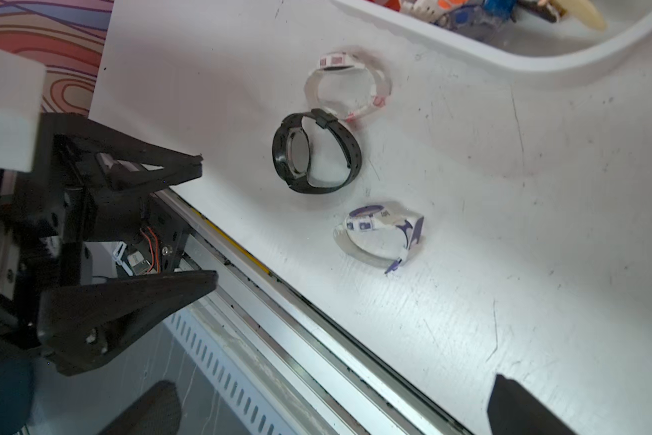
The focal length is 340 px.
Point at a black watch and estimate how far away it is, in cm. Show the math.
Location: (293, 176)
Opposite edges: (273, 162), (356, 141)
Span in pixels = sqrt((356 - 273)^2 + (162 - 141)^2) = 86 px
Actual span: about 6.9 cm
Depth = focal length * actual span / span in pixels = 340 * 6.9 / 86 = 27.3 cm
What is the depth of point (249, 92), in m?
0.35
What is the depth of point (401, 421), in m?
0.25
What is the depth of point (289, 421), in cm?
29.1
